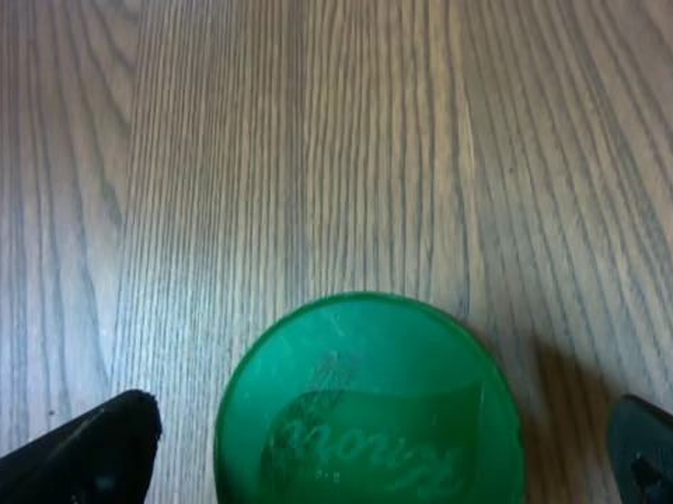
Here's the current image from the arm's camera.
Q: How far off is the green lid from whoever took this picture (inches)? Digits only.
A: 3
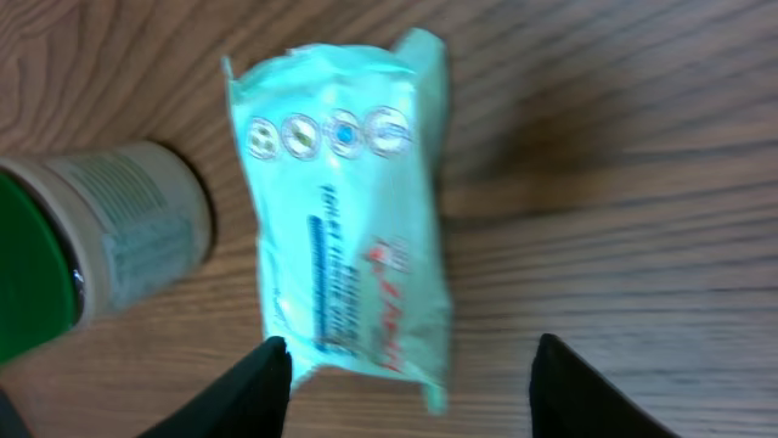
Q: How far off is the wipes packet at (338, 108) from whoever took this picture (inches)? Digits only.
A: 5
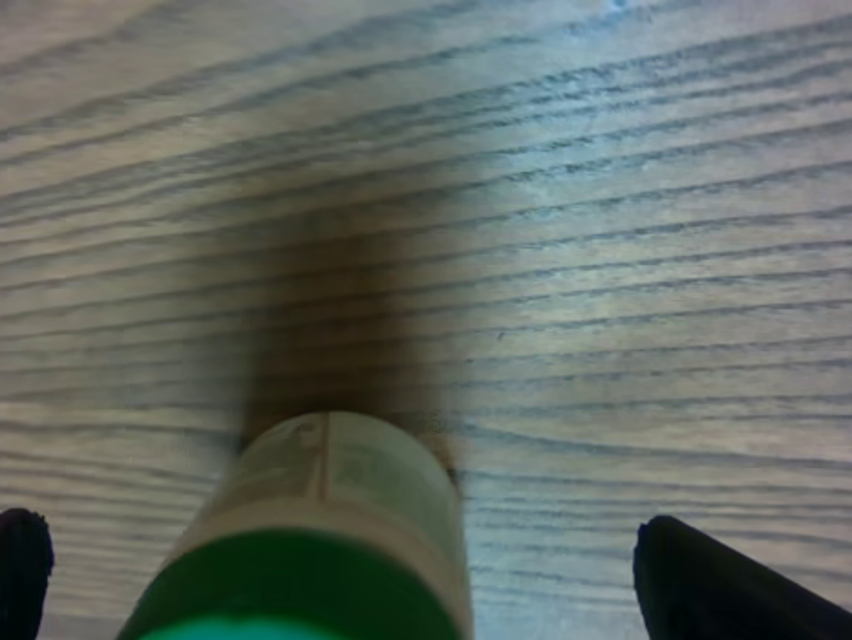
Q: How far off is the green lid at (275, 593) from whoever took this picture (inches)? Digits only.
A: 3
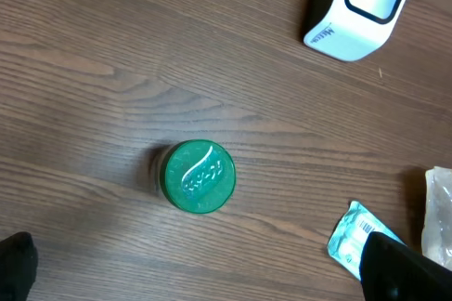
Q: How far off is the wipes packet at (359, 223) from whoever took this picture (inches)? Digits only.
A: 16
